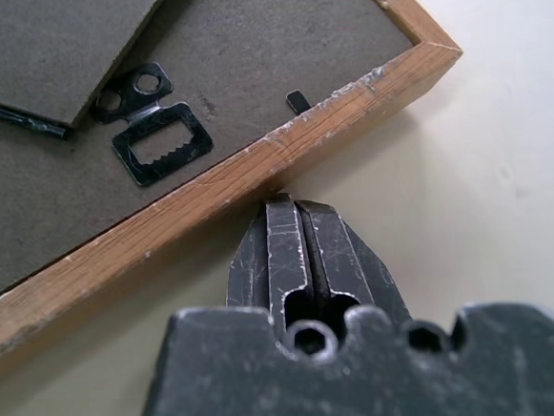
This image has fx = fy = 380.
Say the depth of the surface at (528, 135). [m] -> 0.126 m
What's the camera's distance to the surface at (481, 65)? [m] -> 0.132 m
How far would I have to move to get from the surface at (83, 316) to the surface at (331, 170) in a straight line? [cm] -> 8.1 cm
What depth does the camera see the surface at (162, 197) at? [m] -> 0.091 m
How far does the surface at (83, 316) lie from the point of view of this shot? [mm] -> 92 mm
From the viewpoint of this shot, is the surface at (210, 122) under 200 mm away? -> Yep
